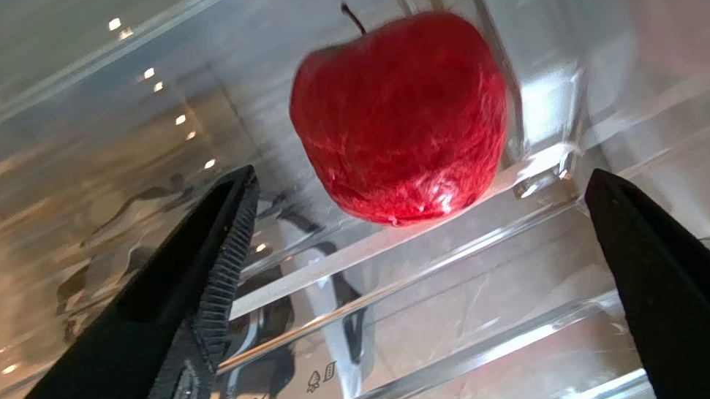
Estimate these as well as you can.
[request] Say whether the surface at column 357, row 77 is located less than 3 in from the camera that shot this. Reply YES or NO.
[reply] NO
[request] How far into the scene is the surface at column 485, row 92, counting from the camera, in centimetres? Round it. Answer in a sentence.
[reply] The surface at column 485, row 92 is at a depth of 15 cm.
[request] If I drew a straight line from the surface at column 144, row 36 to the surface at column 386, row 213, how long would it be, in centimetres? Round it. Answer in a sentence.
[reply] A string stretched from the surface at column 144, row 36 to the surface at column 386, row 213 would measure 20 cm.
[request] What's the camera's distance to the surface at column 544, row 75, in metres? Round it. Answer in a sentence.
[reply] The surface at column 544, row 75 lies at roughly 0.17 m from the camera.
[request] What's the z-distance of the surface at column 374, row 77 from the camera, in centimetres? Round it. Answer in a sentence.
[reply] The z-distance from the camera to the surface at column 374, row 77 is 14 cm.
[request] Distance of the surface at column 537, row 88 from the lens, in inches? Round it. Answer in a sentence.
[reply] From the lens, the surface at column 537, row 88 is about 7 in away.
